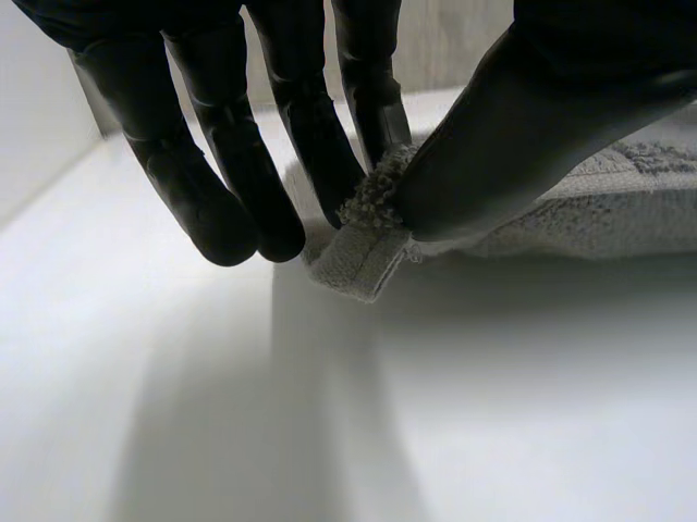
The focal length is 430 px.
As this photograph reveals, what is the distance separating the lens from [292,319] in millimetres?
261

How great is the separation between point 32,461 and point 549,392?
0.812 feet

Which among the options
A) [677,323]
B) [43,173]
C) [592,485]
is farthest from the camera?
[43,173]

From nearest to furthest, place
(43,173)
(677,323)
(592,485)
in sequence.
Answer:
(592,485)
(677,323)
(43,173)

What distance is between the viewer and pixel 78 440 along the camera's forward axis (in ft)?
0.677

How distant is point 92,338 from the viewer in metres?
0.266

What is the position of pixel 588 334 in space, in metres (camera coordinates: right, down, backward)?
(0.128, 0.038, -0.228)

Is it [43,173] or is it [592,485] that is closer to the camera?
[592,485]

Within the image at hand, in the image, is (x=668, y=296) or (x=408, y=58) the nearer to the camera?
(x=668, y=296)

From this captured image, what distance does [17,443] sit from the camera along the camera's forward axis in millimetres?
210

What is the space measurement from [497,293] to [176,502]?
7.90 inches

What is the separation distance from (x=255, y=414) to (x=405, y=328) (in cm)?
9.3

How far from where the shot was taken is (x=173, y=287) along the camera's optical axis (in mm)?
300

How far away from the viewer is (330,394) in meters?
0.214

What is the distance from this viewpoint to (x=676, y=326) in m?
0.227

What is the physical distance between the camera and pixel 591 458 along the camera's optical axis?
0.176 meters

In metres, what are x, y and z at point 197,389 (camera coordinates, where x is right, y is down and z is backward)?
(-0.080, 0.066, -0.224)

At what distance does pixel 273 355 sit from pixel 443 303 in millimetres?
104

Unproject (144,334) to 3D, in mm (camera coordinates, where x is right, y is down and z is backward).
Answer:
(-127, 43, -264)

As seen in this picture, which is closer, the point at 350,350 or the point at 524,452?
the point at 524,452

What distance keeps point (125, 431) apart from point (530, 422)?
192 mm

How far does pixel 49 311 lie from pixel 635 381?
0.359m

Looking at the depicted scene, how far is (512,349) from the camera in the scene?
225 mm
